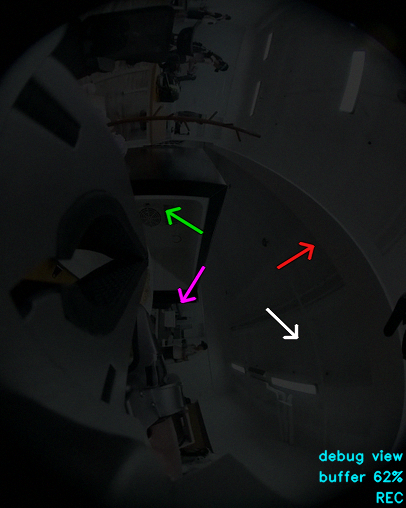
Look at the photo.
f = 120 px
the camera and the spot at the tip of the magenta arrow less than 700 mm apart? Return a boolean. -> true
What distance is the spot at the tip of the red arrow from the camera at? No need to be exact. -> I'd say 1709 mm.
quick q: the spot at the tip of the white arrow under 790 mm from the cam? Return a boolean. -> false
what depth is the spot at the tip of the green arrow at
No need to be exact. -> About 386 mm from the camera.
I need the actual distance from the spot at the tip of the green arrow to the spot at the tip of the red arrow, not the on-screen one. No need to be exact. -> Approximately 2441 mm.
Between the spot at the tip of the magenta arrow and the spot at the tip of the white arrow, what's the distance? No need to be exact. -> It's about 2881 mm.
